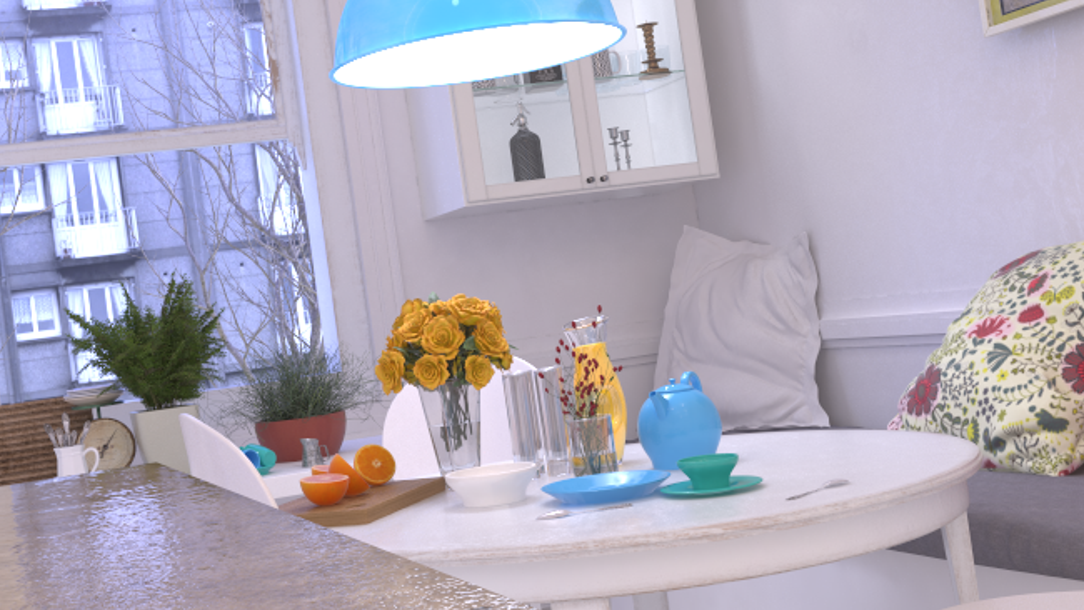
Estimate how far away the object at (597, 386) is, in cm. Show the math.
Opposite edges: (582, 317), (617, 462)
Actual span ≈ 26.5 cm
Apparent span = √((617 - 582)² + (462 - 317)²) = 149 px
Focal length ≈ 1480 px
Depth = focal length × actual span / apparent span = 1480 × 26.5 / 149 = 263.2 cm
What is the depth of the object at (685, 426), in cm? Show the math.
Opposite edges: (669, 379), (706, 455)
Actual span ≈ 14.2 cm
Apparent span = √((706 - 669)² + (455 - 379)²) = 85 px
Depth = focal length × actual span / apparent span = 1480 × 14.2 / 85 = 247.2 cm
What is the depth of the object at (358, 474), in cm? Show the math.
Opposite edges: (301, 488), (394, 460)
Actual span ≈ 16.5 cm
Apparent span = √((394 - 301)² + (488 - 460)²) = 97 px
Depth = focal length × actual span / apparent span = 1480 × 16.5 / 97 = 251.8 cm
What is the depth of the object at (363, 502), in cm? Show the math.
Opposite edges: (282, 511), (445, 484)
Actual span ≈ 27.8 cm
Apparent span = √((445 - 282)² + (511 - 484)²) = 165 px
Depth = focal length × actual span / apparent span = 1480 × 27.8 / 165 = 249.4 cm
